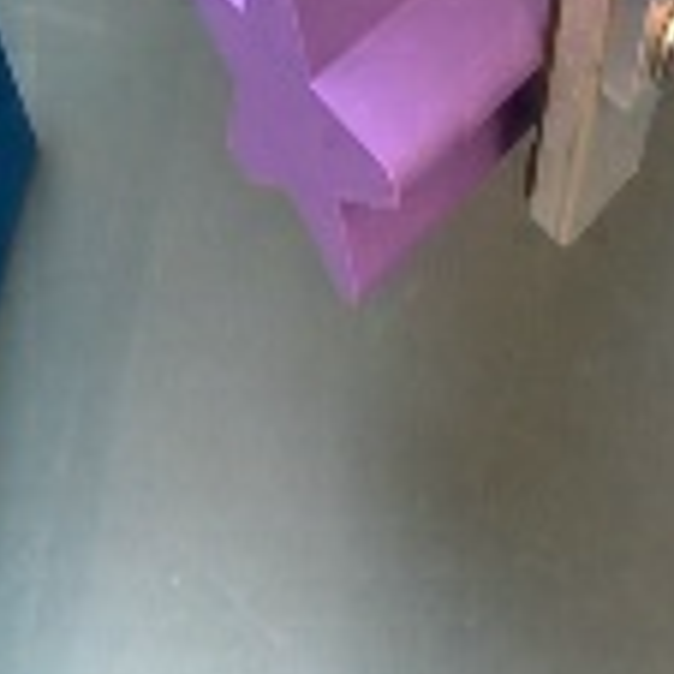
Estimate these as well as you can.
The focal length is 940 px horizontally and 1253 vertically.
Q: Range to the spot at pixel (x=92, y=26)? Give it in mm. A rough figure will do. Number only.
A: 270
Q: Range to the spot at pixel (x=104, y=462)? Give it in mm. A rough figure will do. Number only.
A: 214
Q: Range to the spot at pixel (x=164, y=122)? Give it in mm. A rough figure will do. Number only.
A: 254
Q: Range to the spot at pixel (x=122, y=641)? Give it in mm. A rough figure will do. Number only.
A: 197
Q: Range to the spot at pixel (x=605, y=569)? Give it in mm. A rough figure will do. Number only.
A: 197
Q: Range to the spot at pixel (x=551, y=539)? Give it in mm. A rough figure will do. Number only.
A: 200
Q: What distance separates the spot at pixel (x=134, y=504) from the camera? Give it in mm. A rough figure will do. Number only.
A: 209
